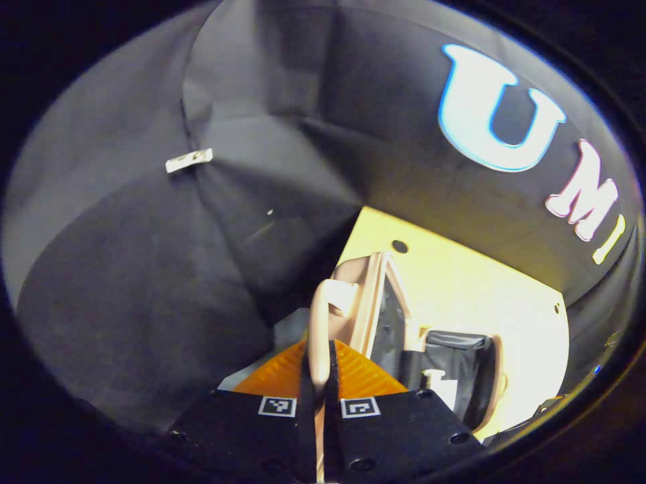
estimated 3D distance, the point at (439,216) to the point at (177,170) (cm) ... 65
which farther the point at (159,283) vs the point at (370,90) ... point at (159,283)
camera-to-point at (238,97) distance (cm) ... 32
